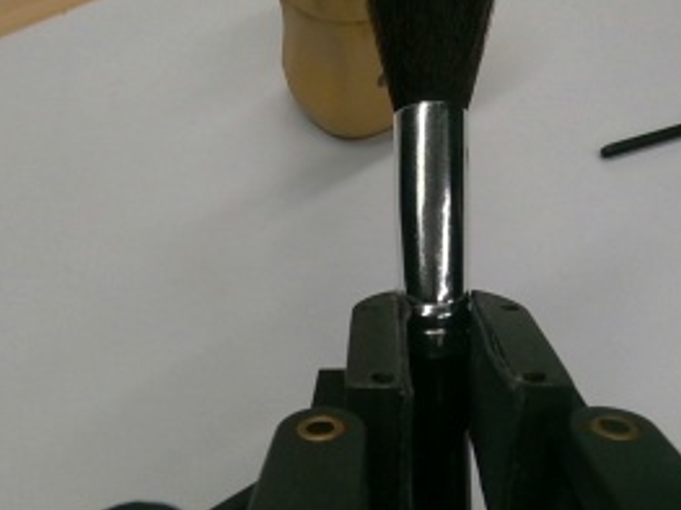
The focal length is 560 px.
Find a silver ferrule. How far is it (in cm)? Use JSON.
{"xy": [428, 122], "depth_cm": 8.7}
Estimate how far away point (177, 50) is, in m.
0.31
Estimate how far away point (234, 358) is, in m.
0.22
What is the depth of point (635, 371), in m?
0.20
